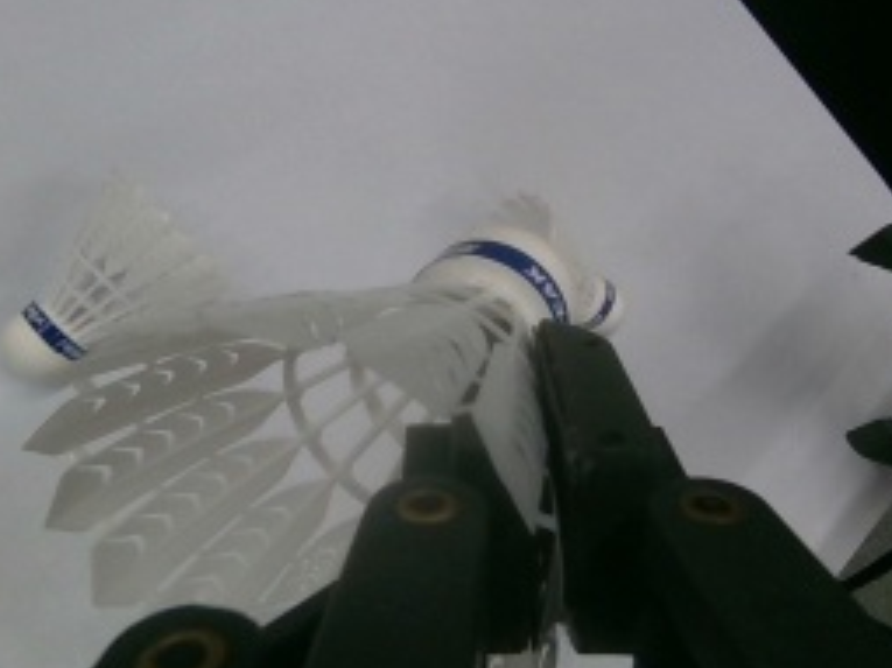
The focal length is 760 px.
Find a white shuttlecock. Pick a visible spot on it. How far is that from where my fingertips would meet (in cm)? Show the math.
Where the fingertips would meet: at (516, 389), depth: about 11.4 cm
White shuttlecock: at (127, 295), depth: about 27.2 cm
Forward = object depth - fingertip depth = 27.2 - 11.4 = 15.8 cm
Right of the fingertips: about -12.6 cm
Down from the fingertips: about -2.3 cm
Total distance = sqrt(forward^2 + right^2 + down^2) = sqrt(15.8^2 + (-12.6)^2 + (-2.3)^2) = 20.3 cm
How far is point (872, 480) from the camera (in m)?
0.43
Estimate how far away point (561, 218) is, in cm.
40.6
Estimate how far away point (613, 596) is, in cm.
7.9
